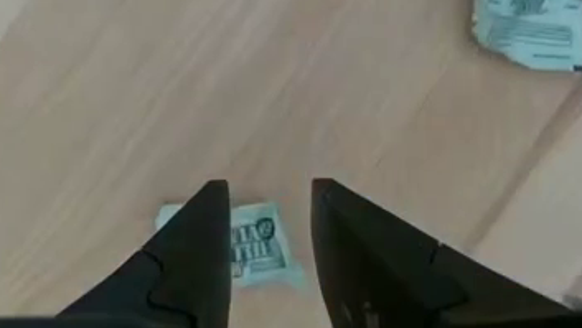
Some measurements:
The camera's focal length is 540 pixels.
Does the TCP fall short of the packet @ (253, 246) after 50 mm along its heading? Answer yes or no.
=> yes
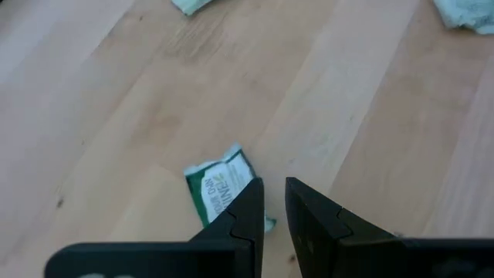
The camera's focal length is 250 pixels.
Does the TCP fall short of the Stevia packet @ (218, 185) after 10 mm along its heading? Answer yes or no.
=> yes
